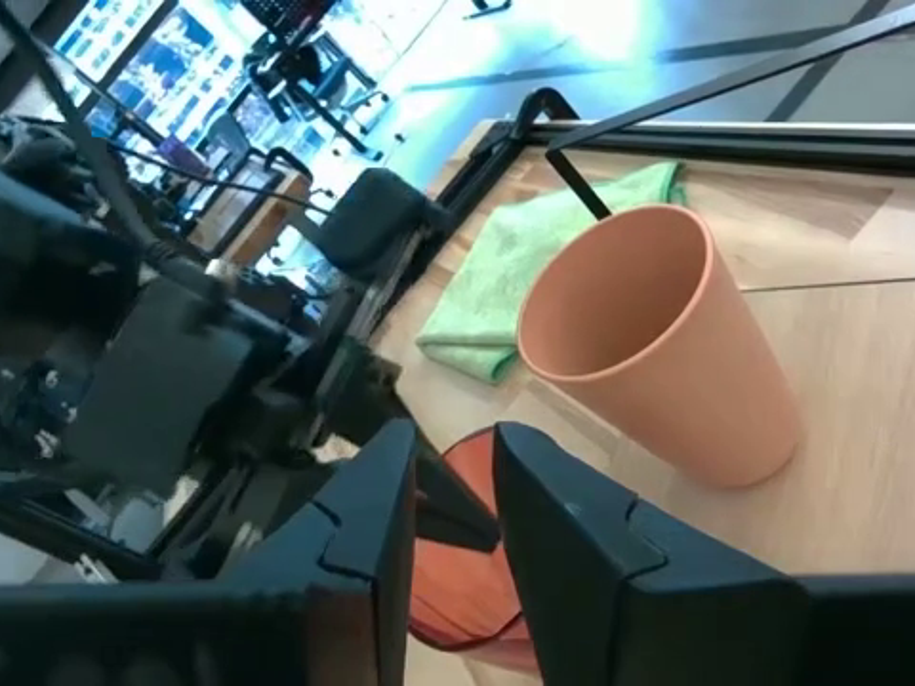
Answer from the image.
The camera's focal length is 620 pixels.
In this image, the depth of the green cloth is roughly 22.8 inches.
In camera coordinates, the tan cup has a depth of 11.5 inches.
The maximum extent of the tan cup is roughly 5.1 inches.
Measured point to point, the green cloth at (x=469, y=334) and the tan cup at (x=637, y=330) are 11.5 inches apart.
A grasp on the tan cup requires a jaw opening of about 2.7 inches.
